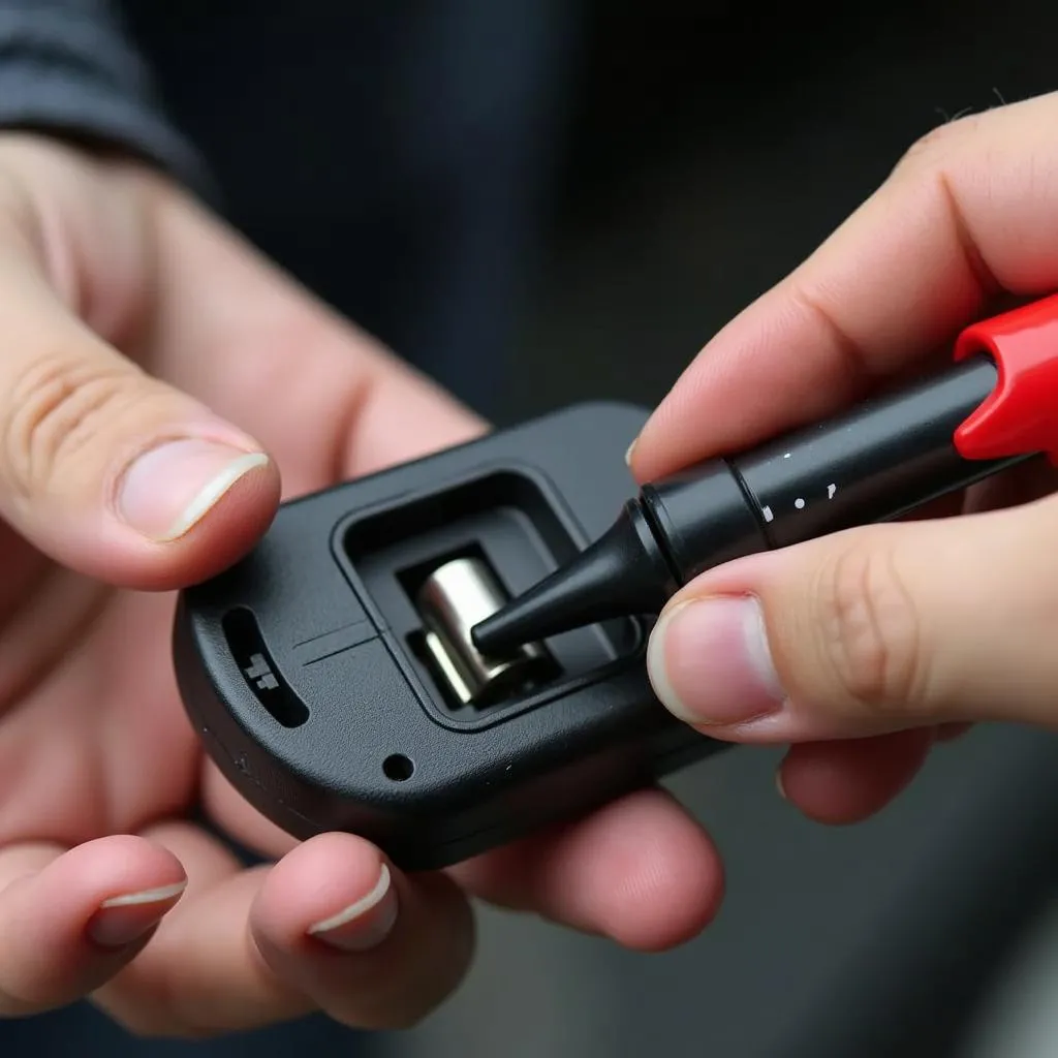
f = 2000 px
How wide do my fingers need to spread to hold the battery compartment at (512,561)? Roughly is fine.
around 3 cm
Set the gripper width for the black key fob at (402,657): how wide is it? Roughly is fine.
around 4 cm
